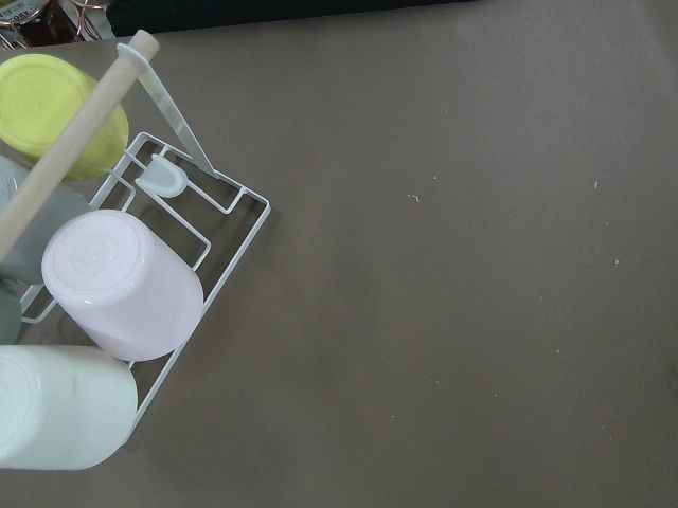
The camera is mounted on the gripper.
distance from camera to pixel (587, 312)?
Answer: 42.1cm
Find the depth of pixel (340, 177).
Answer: 44.0cm
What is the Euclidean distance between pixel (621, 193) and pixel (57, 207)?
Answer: 45.3cm
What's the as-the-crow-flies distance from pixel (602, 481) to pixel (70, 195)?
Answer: 45.2cm
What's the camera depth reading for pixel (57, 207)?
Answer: 30.6cm
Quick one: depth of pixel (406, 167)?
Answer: 44.4cm
